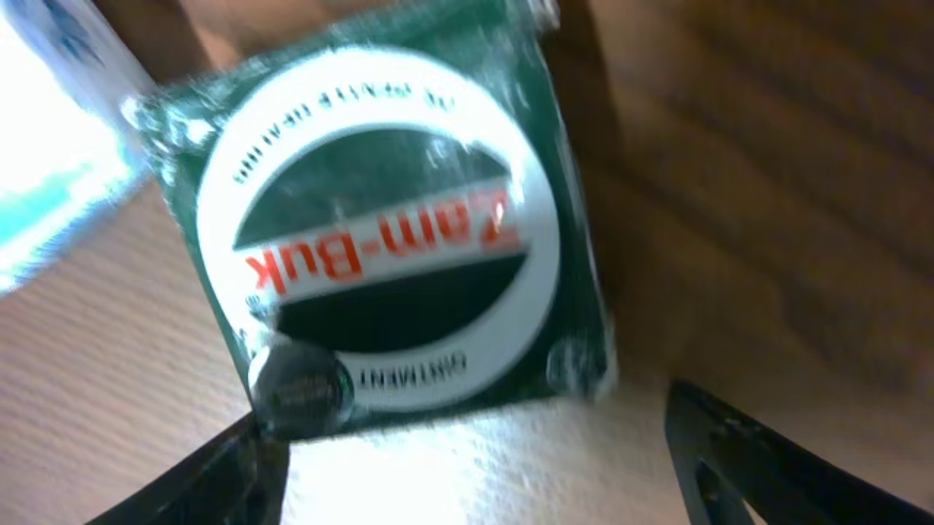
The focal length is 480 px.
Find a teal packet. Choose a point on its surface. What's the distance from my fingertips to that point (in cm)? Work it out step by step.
Where the fingertips would meet: pixel (461, 434), depth ≈ 9.5 cm
Teal packet: pixel (361, 161), depth ≈ 6.5 cm
Forward = object depth - fingertip depth = 6.5 - 9.5 = -3.0 cm
Right of the fingertips ≈ -1.4 cm
Down from the fingertips ≈ -4.8 cm
Distance = √(forward² + right² + down²) = √((-3.0)² + (-1.4)² + (-4.8)²) = 5.8 cm
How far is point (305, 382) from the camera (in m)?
0.073
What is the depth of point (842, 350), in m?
0.089
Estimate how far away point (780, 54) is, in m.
0.078
